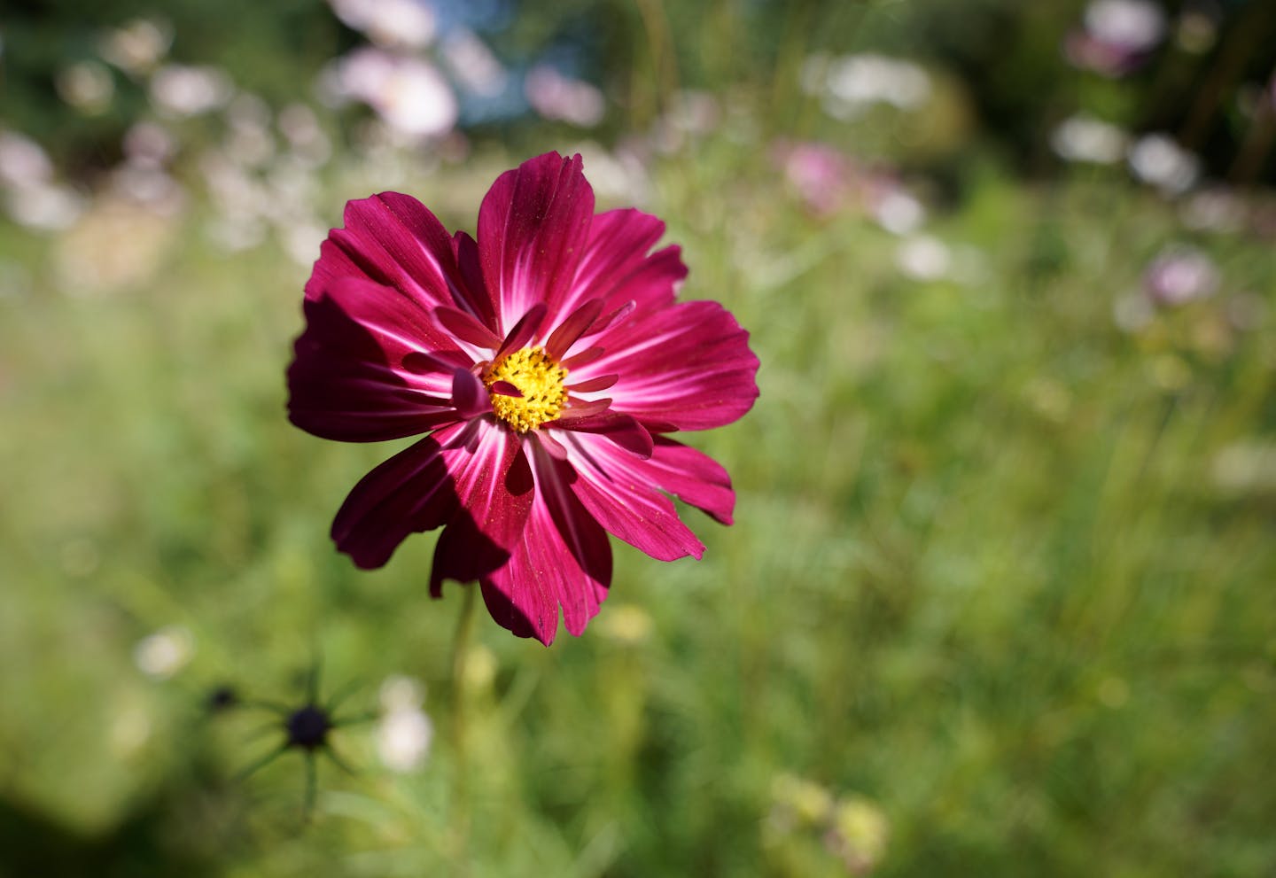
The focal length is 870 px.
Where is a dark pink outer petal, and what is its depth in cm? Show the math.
Location: (551, 562)
Edges: (539, 638), (567, 467)
Apparent span = √((567 - 539)² + (638 - 467)²) = 173 px
Real span ≈ 2.6 cm
Distance from the camera = focal length × real span / apparent span = 870 × 2.6 / 173 = 13.1 cm
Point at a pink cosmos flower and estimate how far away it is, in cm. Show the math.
Location: (518, 391)
Edges: (346, 226), (698, 555)
Apparent span = √((698 - 346)² + (555 - 226)²) = 482 px
Real span ≈ 7.3 cm
Distance from the camera = focal length × real span / apparent span = 870 × 7.3 / 482 = 13.2 cm
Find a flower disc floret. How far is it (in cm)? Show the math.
Location: (531, 388)
Edges: (522, 350), (532, 429)
Apparent span = √((532 - 522)² + (429 - 350)²) = 80 px
Real span ≈ 1.3 cm
Distance from the camera = focal length × real span / apparent span = 870 × 1.3 / 80 = 14.1 cm
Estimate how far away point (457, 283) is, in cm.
13.3
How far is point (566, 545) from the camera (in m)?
0.13
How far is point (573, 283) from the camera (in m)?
0.14
